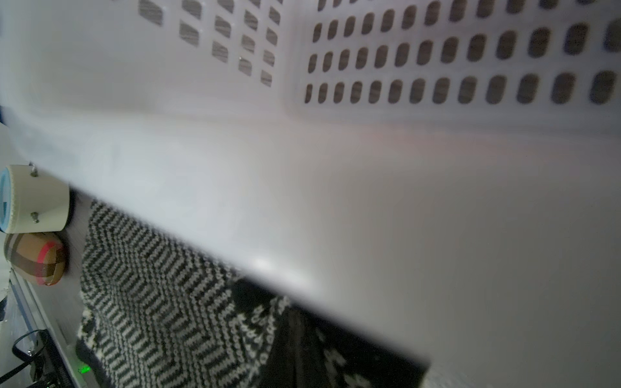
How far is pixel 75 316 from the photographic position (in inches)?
12.21

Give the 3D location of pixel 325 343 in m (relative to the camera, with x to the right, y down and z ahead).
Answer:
(0.008, 0.052, 0.082)

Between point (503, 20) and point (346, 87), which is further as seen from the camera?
point (346, 87)

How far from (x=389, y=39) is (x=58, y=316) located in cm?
55.4

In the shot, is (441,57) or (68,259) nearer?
(441,57)

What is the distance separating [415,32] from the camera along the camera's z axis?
10.0cm

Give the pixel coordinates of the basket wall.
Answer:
[369, 167]

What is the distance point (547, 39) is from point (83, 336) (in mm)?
465

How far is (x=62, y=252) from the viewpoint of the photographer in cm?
31.3

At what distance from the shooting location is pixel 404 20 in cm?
10.2

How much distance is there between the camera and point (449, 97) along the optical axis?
95mm

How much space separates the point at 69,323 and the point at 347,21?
0.499 m

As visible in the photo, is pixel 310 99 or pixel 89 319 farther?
pixel 89 319

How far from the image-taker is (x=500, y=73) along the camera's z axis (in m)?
0.087

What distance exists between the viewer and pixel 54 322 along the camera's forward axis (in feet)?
1.144

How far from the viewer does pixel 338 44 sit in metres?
0.120

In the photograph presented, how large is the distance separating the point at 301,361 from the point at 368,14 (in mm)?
142

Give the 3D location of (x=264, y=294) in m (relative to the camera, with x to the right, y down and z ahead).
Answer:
(-0.019, 0.046, 0.108)
